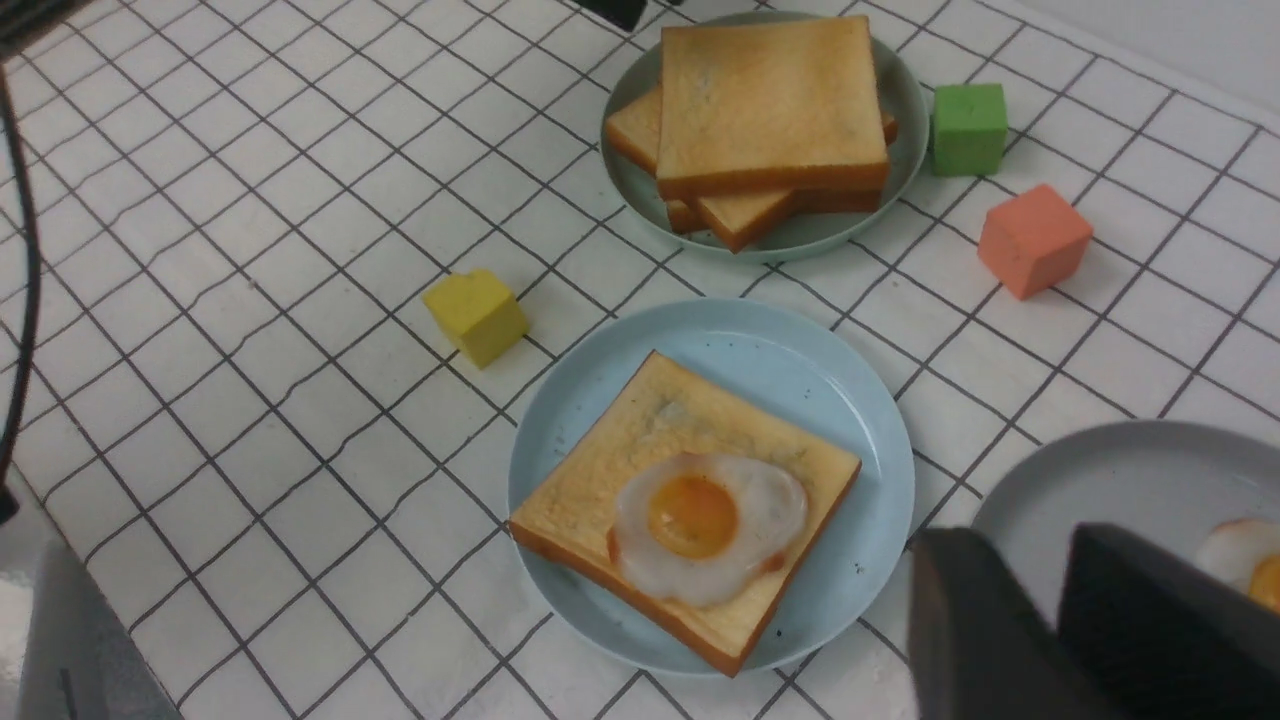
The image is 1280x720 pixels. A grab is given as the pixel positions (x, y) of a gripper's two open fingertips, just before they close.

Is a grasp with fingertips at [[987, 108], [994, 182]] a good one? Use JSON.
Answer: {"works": true}

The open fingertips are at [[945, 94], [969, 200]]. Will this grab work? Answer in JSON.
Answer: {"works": true}

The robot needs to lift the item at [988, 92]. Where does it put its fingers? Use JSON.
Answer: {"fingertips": [[928, 114], [1004, 176]]}

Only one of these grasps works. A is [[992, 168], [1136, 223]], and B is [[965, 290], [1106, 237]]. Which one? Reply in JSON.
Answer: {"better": "B", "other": "misses"}

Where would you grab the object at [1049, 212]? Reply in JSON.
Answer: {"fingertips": [[955, 227], [1105, 284]]}

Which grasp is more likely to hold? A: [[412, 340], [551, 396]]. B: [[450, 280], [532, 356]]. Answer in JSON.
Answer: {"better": "B", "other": "slips"}

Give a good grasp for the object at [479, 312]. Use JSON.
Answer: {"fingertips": [[437, 359], [522, 291]]}

